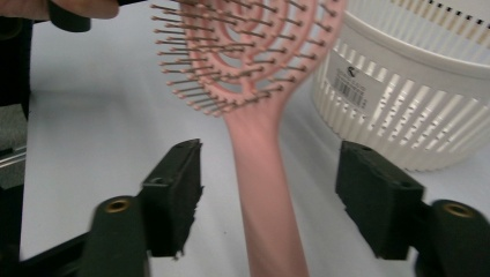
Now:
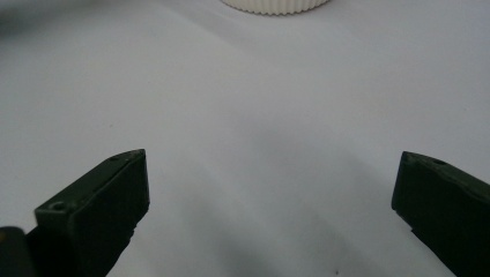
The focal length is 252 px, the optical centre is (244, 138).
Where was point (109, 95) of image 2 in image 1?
hidden
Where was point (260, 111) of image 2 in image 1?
out of view
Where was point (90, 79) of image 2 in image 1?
hidden
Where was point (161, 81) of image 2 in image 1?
[239, 238]
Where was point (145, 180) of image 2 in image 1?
on the gripper
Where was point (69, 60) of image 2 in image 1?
[142, 156]
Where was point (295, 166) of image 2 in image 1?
out of view
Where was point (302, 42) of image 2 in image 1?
hidden
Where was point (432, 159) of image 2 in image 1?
on the gripper
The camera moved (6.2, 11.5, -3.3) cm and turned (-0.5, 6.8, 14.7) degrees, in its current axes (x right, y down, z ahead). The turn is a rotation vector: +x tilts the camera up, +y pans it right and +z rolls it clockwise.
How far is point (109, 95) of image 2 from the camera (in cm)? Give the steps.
In image 1: hidden, so can't triangulate
Depth ~ 20.3 cm
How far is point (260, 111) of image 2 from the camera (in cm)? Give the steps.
In image 1: out of view, so can't triangulate
Depth ~ 17.4 cm
